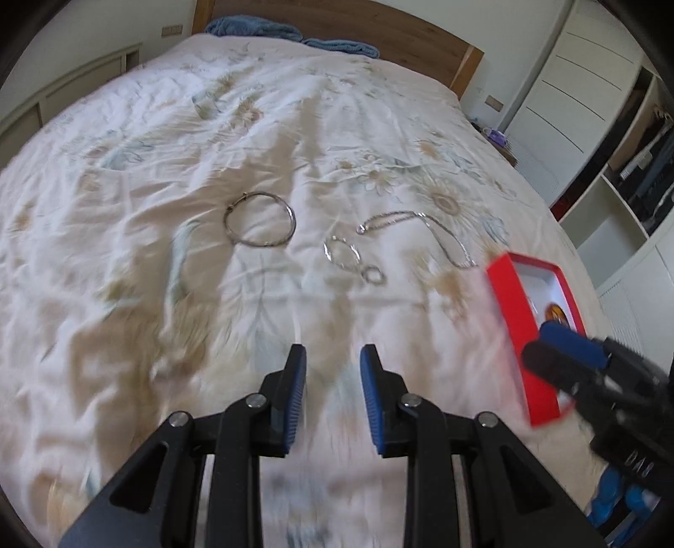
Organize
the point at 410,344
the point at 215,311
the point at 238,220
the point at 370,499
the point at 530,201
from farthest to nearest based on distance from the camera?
the point at 530,201
the point at 238,220
the point at 410,344
the point at 215,311
the point at 370,499

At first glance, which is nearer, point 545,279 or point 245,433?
point 245,433

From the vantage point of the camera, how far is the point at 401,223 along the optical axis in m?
0.291

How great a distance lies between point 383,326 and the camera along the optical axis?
21.4 centimetres

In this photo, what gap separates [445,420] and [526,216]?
56.4cm

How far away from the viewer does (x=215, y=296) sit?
186 millimetres

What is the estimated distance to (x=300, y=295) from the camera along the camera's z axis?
208mm

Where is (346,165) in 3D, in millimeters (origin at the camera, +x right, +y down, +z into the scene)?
(17, -163, 329)

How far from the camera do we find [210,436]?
0.201ft

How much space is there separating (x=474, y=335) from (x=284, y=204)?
0.797 ft

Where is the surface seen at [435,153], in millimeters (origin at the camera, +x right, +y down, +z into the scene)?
(216, -276, 468)

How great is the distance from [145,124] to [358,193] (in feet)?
1.273

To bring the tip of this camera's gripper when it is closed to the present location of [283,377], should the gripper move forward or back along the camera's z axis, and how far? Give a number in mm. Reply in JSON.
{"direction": "back", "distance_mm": 38}

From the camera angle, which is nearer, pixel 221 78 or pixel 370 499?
pixel 370 499

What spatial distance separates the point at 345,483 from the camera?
0.130m

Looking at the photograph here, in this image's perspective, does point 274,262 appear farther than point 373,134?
No

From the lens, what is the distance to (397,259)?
10.32 inches

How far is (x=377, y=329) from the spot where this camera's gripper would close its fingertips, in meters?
0.089

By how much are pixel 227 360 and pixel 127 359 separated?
0.074 metres

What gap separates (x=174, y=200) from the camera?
0.195 m

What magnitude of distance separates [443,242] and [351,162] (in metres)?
0.168

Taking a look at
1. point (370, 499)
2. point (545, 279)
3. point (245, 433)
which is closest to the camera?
point (245, 433)

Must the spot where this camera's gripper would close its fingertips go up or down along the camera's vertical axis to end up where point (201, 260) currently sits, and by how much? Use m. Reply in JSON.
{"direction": "up", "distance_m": 0.054}

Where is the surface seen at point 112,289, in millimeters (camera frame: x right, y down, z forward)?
(-159, 4, 135)

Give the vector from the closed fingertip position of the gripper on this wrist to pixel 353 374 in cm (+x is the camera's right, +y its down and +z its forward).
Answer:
(1.5, 3.4, 5.7)

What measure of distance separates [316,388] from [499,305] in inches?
9.55

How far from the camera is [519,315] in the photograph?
22.9 cm
